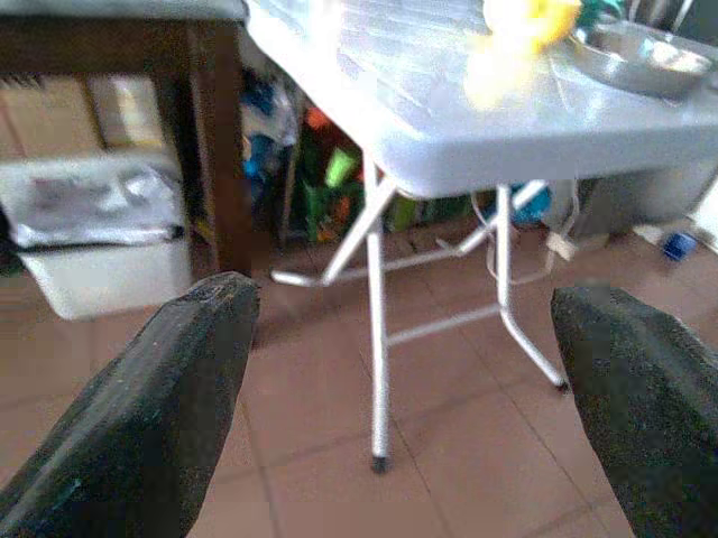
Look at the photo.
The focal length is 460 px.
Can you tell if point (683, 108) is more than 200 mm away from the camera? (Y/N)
Y

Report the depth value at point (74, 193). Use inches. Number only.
38.8

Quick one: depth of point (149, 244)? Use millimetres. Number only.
979

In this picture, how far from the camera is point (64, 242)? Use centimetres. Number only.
90.9

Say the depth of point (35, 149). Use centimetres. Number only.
101.7

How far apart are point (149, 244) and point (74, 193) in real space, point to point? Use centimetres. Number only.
20.1

